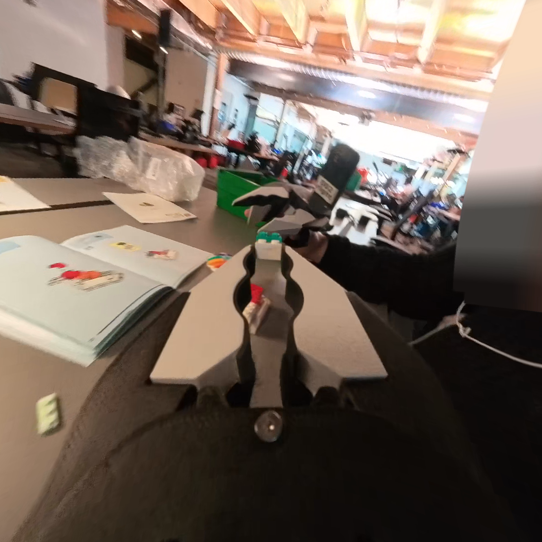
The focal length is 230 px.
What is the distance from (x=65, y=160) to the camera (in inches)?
65.81

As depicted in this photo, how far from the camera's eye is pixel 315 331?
7.8 cm

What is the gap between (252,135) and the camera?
14.115 feet

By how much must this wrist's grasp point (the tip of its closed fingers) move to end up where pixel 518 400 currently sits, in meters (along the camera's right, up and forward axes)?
(0.182, -0.110, 0.015)

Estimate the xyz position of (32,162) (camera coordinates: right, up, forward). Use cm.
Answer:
(-286.7, 131.0, 273.8)

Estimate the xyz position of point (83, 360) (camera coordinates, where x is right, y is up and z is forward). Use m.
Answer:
(-0.157, -0.075, 0.190)

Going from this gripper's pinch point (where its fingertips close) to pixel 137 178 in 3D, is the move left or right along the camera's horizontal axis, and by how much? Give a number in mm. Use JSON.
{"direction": "left", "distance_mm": 347}

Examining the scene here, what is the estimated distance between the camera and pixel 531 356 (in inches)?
7.23

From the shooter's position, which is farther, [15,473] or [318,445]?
[15,473]

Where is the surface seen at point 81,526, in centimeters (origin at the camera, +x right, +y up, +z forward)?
(-3.1, -4.2, 3.8)

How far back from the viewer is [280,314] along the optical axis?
1.027 ft

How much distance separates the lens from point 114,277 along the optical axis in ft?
0.830

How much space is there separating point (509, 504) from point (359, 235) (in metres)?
1.198

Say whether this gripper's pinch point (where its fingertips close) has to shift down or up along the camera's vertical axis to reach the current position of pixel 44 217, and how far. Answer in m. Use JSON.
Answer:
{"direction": "up", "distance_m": 0.071}

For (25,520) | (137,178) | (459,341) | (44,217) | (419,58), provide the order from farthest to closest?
(419,58) → (137,178) → (44,217) → (459,341) → (25,520)

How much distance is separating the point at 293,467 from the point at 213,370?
1.23 inches

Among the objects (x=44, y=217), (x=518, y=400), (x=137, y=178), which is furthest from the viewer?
(x=137, y=178)

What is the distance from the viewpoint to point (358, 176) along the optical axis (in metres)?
3.722

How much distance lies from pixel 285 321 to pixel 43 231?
374 mm

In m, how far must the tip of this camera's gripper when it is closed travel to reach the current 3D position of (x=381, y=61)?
6.368

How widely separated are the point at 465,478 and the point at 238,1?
6941 mm

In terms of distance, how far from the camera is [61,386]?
17.1 centimetres

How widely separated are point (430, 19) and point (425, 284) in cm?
494.3

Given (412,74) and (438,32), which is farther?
(412,74)

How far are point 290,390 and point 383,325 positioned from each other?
169 mm

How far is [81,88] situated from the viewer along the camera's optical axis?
1455 mm

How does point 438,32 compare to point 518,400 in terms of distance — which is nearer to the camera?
point 518,400
